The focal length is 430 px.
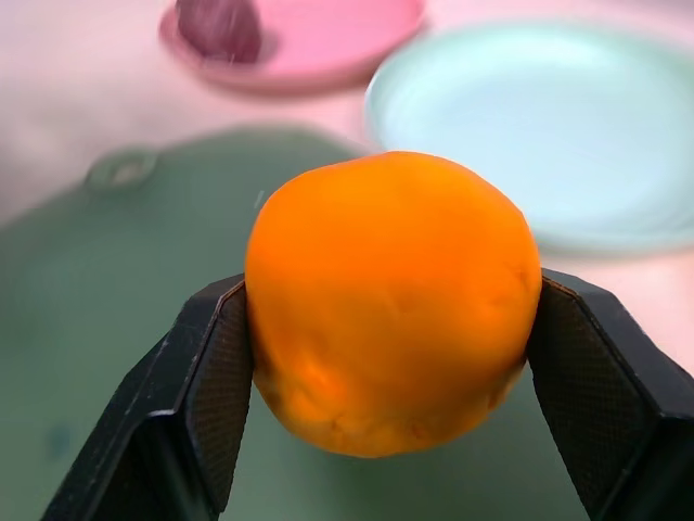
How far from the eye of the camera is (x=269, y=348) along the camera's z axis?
7.9 cm

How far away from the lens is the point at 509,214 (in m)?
0.080

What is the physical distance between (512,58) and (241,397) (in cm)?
29.0

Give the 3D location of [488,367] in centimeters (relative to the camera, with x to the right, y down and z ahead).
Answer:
(2.5, 1.8, 7.2)

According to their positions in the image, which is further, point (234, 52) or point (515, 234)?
point (234, 52)

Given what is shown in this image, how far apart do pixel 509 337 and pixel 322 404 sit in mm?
34

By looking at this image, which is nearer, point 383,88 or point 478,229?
point 478,229

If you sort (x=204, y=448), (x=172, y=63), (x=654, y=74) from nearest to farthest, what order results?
(x=204, y=448) → (x=654, y=74) → (x=172, y=63)

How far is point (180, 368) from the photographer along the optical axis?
6.3cm

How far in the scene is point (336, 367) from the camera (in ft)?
0.238

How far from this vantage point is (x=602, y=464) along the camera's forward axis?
65 mm

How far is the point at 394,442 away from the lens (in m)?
0.077

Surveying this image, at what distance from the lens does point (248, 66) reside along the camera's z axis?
11.79 inches

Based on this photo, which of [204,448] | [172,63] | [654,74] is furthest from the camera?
[172,63]

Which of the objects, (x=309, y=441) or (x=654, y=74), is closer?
(x=309, y=441)

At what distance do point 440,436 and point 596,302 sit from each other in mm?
36

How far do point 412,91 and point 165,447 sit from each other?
9.93 inches

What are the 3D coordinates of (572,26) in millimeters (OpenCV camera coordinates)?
(149, -151, 273)

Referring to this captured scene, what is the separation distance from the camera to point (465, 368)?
71 millimetres

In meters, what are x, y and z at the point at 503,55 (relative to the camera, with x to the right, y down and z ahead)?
(0.108, -0.136, 0.284)

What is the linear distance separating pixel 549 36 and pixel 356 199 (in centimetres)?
27.8

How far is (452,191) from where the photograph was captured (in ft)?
0.260
